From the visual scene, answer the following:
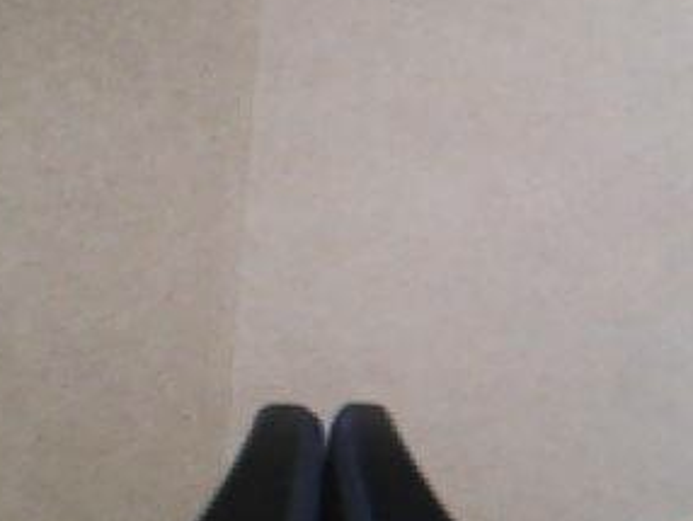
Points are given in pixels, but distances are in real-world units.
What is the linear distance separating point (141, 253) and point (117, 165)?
0.018 m

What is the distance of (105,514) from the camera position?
0.225 m

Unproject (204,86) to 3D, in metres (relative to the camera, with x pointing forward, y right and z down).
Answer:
(0.237, -0.028, -0.035)

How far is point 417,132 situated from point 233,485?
0.144 meters

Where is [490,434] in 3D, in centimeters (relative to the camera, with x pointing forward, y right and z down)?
(23.0, 2.7, 3.3)

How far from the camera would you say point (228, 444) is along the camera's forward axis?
0.229 metres

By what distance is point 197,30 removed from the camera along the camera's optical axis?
238 mm

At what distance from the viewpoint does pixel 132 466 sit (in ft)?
0.743

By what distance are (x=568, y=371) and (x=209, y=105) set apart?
87 mm

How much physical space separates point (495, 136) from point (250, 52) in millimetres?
52

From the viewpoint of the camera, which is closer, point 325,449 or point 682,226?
point 325,449

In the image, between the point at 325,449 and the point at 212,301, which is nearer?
the point at 325,449

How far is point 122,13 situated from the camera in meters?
0.238

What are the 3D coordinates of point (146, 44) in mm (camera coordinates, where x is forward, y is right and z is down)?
(237, -40, -43)

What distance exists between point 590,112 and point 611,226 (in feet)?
0.075

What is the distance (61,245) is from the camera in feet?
0.756

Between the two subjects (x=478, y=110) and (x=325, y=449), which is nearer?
(x=325, y=449)

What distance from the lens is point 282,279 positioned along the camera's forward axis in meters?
0.233

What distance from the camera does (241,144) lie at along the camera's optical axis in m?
0.236

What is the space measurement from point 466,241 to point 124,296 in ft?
0.221

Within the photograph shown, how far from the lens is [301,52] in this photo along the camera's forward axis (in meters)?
0.237
